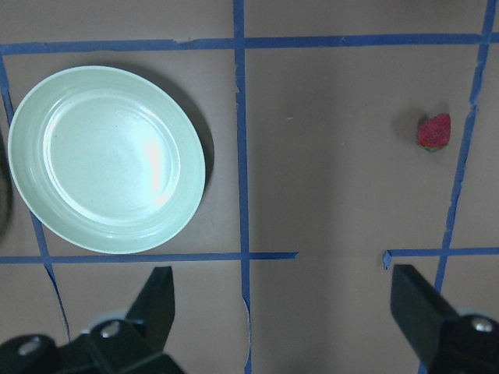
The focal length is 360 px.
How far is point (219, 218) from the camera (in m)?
0.418
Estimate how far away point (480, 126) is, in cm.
38.2
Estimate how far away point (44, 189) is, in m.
0.390
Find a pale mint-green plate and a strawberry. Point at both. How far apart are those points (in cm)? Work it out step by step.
Pale mint-green plate: pixel (106, 160), depth ≈ 38.7 cm
Strawberry: pixel (433, 132), depth ≈ 35.6 cm
Gap across the image ≈ 33.4 cm
Depth gap = 38.7 - 35.6 = 3.1 cm
Straight-line distance = √(gap across the image² + depth gap²) = √(33.4² + 3.1²) = 33.5 cm
